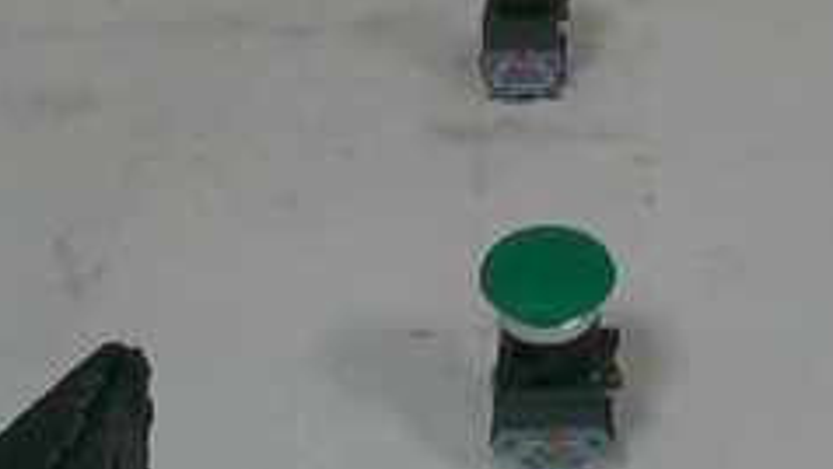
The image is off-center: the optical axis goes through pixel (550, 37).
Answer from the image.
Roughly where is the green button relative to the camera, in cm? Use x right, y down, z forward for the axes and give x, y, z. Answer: [-0.2, 6.5, 38.3]
